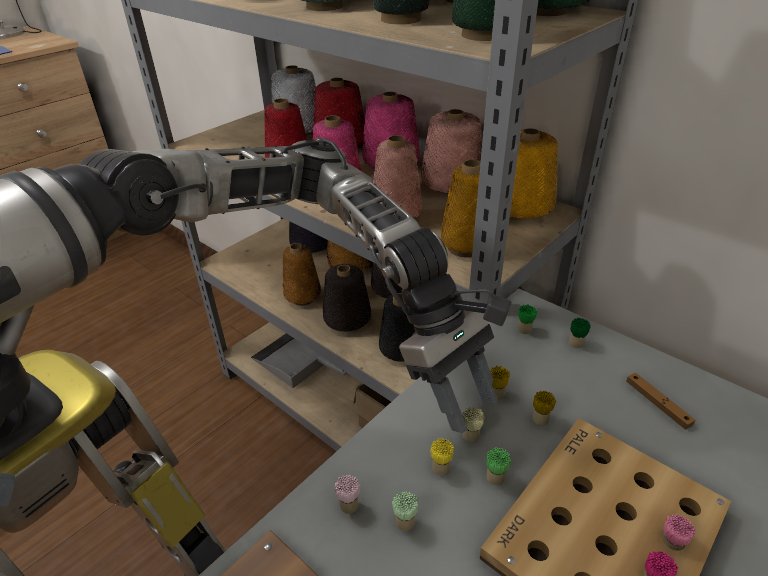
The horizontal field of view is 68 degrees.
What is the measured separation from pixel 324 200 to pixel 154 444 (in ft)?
1.524

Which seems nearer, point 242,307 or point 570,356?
point 570,356

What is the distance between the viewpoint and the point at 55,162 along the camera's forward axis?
2.346 meters

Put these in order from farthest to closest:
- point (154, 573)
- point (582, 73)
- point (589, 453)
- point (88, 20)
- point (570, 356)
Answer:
point (88, 20)
point (154, 573)
point (582, 73)
point (570, 356)
point (589, 453)

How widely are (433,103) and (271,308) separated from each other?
2.203 ft

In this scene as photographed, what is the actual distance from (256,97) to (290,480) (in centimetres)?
116.2

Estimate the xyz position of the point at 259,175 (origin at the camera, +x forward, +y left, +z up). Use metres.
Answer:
(0.765, 0.169, 0.152)

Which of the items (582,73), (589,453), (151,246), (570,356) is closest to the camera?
(589,453)

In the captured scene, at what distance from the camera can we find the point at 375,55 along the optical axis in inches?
33.57

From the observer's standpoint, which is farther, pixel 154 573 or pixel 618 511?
pixel 154 573

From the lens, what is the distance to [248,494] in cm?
160.5

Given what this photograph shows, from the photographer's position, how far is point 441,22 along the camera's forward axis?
2.944ft

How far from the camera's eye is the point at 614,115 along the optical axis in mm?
1048

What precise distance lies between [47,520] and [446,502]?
1.387 m

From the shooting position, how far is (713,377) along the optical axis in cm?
82.4

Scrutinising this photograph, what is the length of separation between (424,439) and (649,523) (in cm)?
27.6

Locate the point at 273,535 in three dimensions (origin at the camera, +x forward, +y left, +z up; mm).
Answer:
(631, 124, -277)

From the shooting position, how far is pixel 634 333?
124.3 cm

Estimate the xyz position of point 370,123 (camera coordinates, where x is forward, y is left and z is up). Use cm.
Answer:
(124.8, 3.0, 36.4)

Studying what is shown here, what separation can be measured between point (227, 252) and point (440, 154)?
85.2cm

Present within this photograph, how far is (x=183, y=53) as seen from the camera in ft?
6.263

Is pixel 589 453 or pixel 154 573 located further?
pixel 154 573

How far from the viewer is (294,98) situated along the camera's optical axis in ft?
4.628
